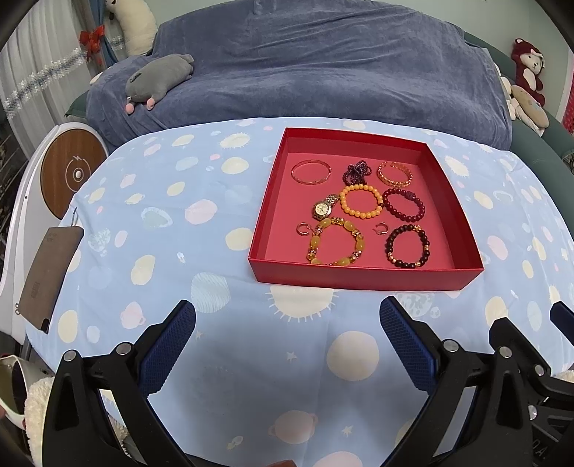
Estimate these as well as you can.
Estimate the true distance between the surface at (x=310, y=80) and the surface at (x=296, y=202). Report lengths in centimeters.
75.4 cm.
Depth-wise, the surface at (x=119, y=210) or the surface at (x=369, y=51): which comes first?
The surface at (x=119, y=210).
So how far away from us is the surface at (x=296, y=202) in this picture (centimeters)?
29.9 cm.
Tell me how far into the scene the surface at (x=472, y=150) sits, measured from the camera. Report lengths in centimeters.
39.3 cm.
So how far is the surface at (x=119, y=210) from the surface at (x=174, y=218) (centimeters)?
13.8 cm.
the depth at the surface at (x=310, y=80) (centimeters)?
77.3 cm.
Between the surface at (x=445, y=214) and the surface at (x=174, y=218), which is further from where the shot was taken?
The surface at (x=174, y=218).
